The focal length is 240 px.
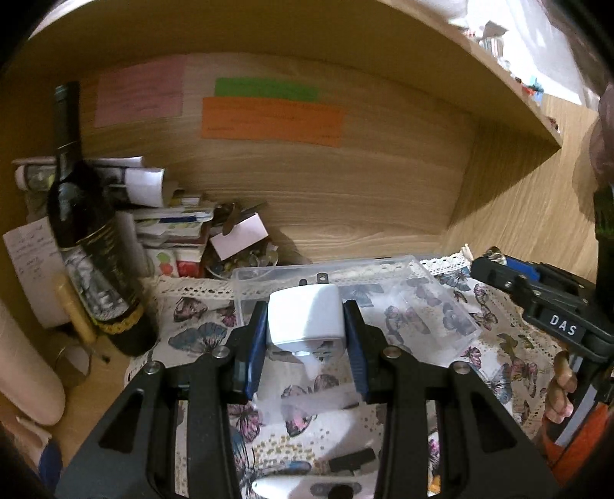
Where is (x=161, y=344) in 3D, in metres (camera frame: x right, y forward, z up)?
(-0.168, 0.218, -0.111)

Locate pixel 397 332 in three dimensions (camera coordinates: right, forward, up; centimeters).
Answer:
(12.4, 29.4, -11.7)

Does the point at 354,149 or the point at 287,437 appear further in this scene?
the point at 354,149

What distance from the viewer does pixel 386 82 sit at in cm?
29.1

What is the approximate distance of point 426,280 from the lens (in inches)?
11.76

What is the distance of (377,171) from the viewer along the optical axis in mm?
380

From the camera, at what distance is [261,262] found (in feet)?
1.047

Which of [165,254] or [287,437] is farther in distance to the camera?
[165,254]

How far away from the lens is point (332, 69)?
0.266m

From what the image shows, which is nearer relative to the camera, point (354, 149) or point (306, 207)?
point (354, 149)

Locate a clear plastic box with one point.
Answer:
(434, 303)

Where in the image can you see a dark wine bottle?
[83,238]

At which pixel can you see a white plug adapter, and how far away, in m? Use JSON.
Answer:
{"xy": [305, 317], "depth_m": 0.102}

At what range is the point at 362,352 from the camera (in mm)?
77

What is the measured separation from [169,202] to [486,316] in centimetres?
54.3

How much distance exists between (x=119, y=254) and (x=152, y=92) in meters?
0.226

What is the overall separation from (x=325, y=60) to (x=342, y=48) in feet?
0.246

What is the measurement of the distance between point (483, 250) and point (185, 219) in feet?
1.725

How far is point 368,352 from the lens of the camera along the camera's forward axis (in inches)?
3.01

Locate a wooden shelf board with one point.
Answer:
(441, 58)

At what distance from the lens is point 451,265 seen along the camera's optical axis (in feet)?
1.427
